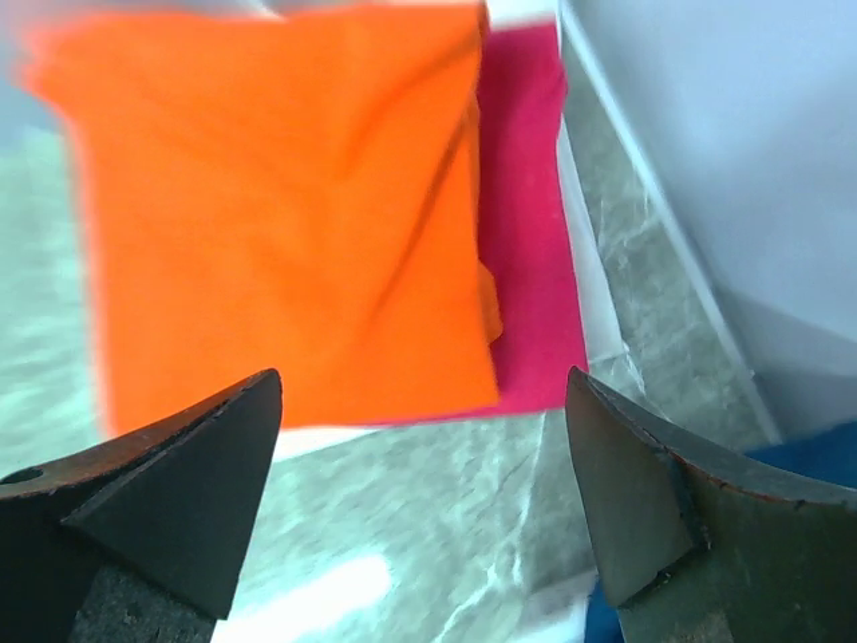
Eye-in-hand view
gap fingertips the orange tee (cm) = 14.1
